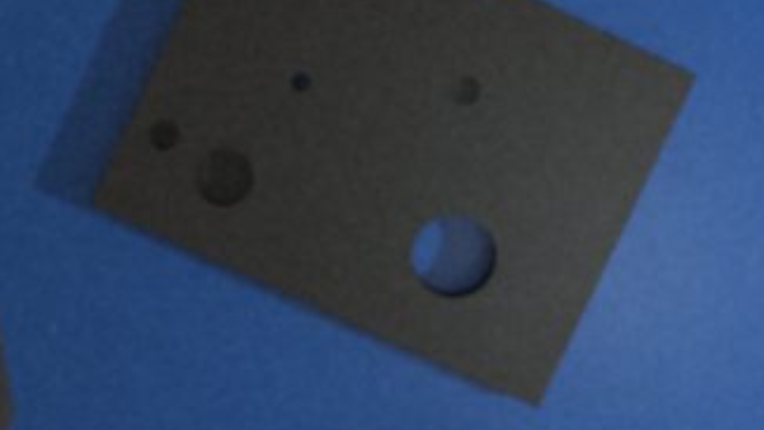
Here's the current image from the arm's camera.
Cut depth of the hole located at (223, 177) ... 0.3 inches
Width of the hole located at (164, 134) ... 0.4 inches
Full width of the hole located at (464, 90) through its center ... 0.4 inches
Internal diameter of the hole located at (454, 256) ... 1.2 inches
